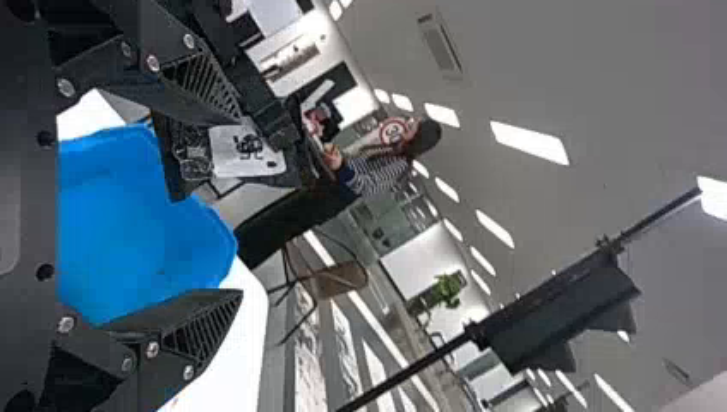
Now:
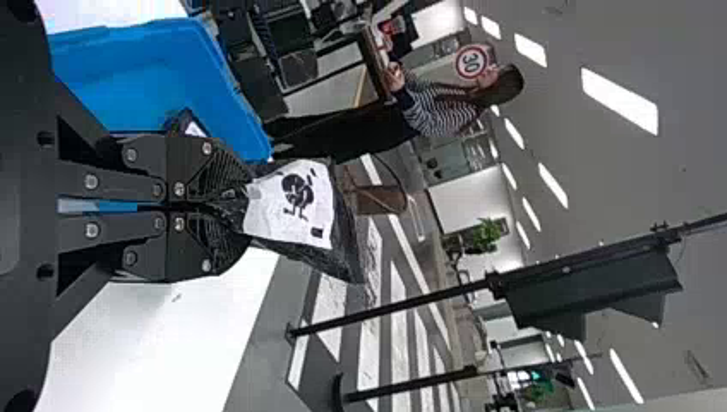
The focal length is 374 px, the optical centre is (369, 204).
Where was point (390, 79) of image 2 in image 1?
[328, 160]
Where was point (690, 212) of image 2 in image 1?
[617, 224]
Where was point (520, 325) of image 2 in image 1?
[512, 370]
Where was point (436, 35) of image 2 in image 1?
[356, 116]
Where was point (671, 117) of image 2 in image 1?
[574, 147]
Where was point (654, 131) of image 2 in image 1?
[565, 162]
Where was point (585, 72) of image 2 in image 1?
[493, 124]
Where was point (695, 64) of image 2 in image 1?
[577, 102]
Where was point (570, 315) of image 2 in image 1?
[556, 345]
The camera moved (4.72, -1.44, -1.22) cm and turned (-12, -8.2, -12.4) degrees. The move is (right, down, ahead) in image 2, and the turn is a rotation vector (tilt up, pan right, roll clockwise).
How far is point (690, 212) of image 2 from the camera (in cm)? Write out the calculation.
In image 1: (617, 224)
Lens distortion: small
Corrected for the turn = (617, 224) rotated by (12, 8.2, 12.4) degrees = (698, 209)
Disparity in x = 698 - 690 = 8 px, too small to triangulate
Depth ≈ 291.3 cm
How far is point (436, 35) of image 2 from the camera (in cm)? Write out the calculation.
In image 1: (356, 116)
Lens distortion: small
Corrected for the turn = (356, 116) rotated by (12, 8.2, 12.4) degrees = (440, 32)
Disparity in x = 440 - 436 = 4 px, too small to triangulate
Depth ≈ 709.4 cm
